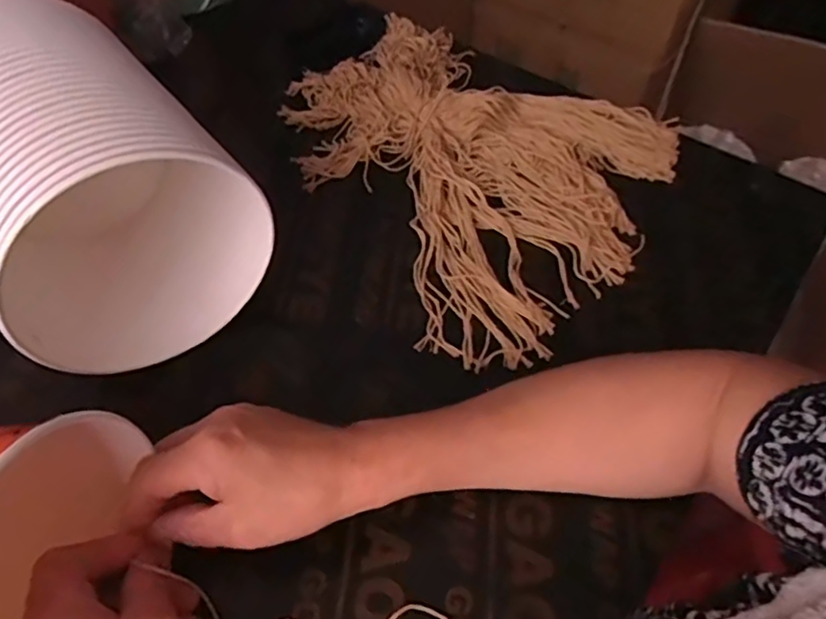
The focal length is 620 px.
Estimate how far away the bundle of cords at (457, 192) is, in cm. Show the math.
Edge pixels: (280, 110), (641, 250)
Real size ~ 34.3 cm
Apparent size = sqrt((641 - 280)**2 + (250 - 110)**2) = 387 px
Distance from the camera = focal length * real size / apparent size = 620 * 34.3 / 387 = 55.0 cm
